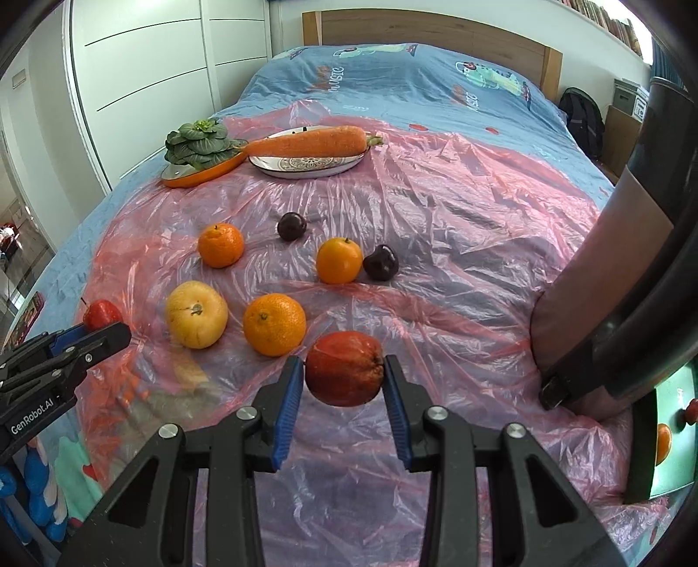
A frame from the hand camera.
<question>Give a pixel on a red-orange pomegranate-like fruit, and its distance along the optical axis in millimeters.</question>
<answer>(345, 367), 104 millimetres</answer>
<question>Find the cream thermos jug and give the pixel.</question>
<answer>not found</answer>
